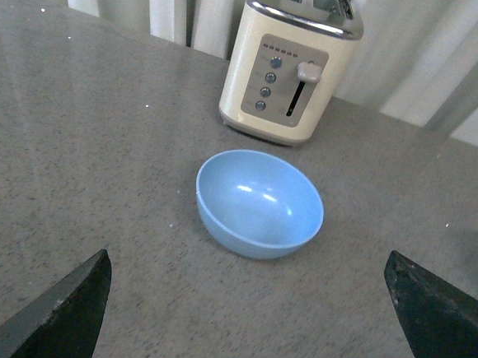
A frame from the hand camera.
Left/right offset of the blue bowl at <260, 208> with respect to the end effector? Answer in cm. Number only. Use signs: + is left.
-4.6
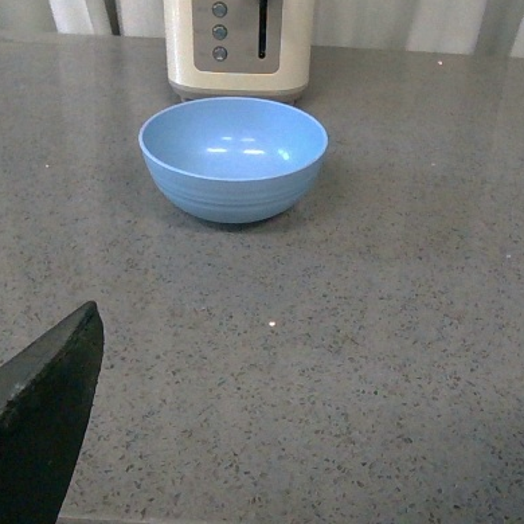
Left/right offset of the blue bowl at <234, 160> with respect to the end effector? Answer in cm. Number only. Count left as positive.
+3.8
